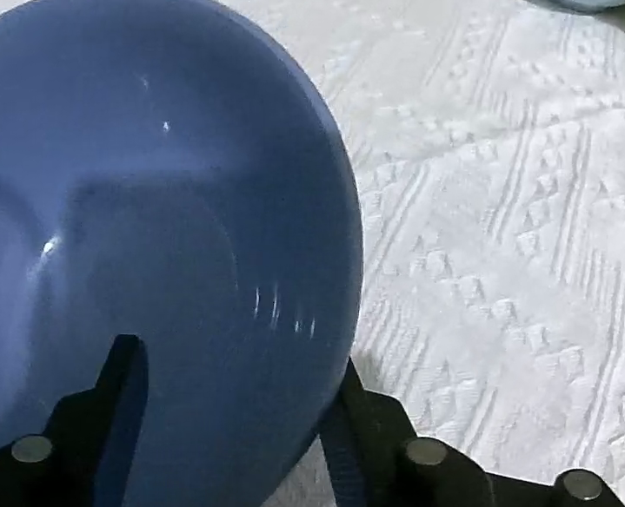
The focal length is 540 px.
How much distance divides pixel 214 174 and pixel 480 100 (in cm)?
16.4

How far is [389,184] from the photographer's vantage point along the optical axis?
0.239m

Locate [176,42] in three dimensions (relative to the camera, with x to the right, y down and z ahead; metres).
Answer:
(-0.039, -0.062, 0.145)

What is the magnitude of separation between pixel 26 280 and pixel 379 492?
0.157 metres

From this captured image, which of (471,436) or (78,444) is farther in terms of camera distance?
(471,436)

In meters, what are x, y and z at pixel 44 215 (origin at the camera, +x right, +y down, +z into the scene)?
(-0.099, -0.013, 0.182)

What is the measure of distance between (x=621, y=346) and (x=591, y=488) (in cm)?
12.8

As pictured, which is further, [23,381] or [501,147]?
[501,147]

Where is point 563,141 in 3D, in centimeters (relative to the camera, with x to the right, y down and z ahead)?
(12.6, -5.2, 24.1)

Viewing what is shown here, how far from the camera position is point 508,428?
0.170 metres

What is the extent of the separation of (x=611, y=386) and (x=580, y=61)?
7.74 inches

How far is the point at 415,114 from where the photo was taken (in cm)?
26.5

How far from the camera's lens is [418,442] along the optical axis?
8.5 centimetres

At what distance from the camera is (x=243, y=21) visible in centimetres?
13.0

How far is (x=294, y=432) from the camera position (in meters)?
0.105

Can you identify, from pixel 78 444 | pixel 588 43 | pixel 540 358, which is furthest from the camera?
pixel 588 43

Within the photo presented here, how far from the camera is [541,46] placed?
0.287m

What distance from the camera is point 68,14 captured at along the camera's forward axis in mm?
142

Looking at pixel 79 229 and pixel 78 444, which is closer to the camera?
pixel 78 444

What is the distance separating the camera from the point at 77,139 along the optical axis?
0.173m

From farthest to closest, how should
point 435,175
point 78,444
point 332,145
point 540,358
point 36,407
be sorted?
point 435,175, point 540,358, point 36,407, point 332,145, point 78,444

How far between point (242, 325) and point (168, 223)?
0.046 meters

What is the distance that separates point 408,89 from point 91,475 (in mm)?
253
